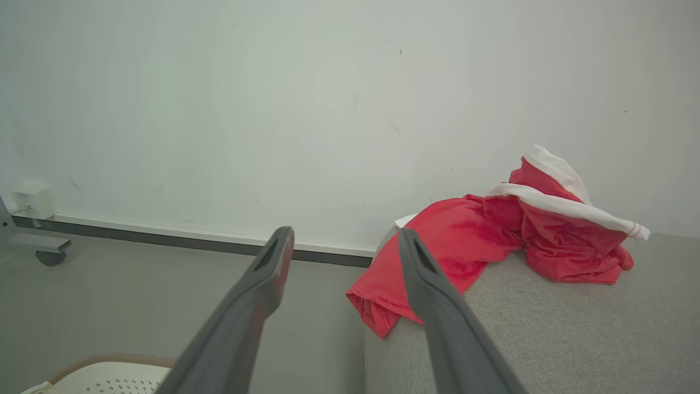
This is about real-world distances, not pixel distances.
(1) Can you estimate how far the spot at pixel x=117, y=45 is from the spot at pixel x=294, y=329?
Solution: 76.8cm.
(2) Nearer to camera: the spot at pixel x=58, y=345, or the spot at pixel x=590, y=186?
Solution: The spot at pixel x=58, y=345.
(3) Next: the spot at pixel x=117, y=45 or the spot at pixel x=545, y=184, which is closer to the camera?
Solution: The spot at pixel x=545, y=184.
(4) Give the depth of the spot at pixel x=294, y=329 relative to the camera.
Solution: 63.5cm.
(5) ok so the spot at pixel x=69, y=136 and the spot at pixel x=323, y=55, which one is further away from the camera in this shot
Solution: The spot at pixel x=69, y=136.
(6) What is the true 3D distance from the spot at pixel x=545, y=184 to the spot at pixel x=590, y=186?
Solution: 59.3cm.
